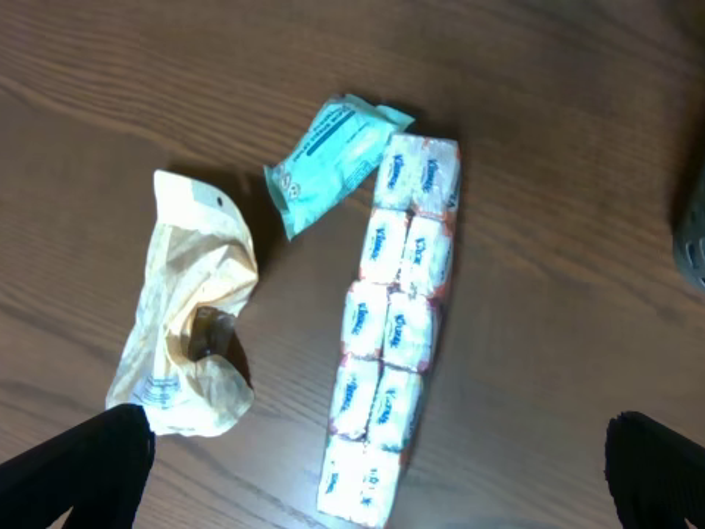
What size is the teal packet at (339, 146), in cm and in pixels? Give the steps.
Physical span ~ 11.3 cm
Endpoints: (279, 210), (379, 106)
Apparent span = sqrt((379 - 279)**2 + (210 - 106)**2) = 144 px
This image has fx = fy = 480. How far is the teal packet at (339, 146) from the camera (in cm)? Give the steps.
Depth = focal length * physical span / apparent span = 480 * 11.3 / 144 = 37.7 cm
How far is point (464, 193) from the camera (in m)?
0.400
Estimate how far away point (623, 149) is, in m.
0.390
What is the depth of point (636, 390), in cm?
37.4
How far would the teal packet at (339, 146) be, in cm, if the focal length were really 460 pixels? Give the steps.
Depth = focal length * physical span / apparent span = 460 * 11.3 / 144 = 36.1 cm
